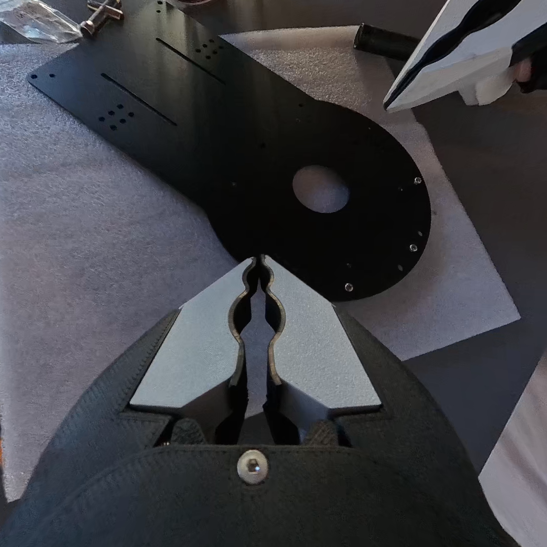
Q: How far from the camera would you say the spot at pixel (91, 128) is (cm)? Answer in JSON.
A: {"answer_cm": 17}
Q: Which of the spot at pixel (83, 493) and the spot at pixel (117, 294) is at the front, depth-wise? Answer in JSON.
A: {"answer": "spot at pixel (83, 493)"}
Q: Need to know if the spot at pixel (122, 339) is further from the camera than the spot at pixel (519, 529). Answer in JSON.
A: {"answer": false}
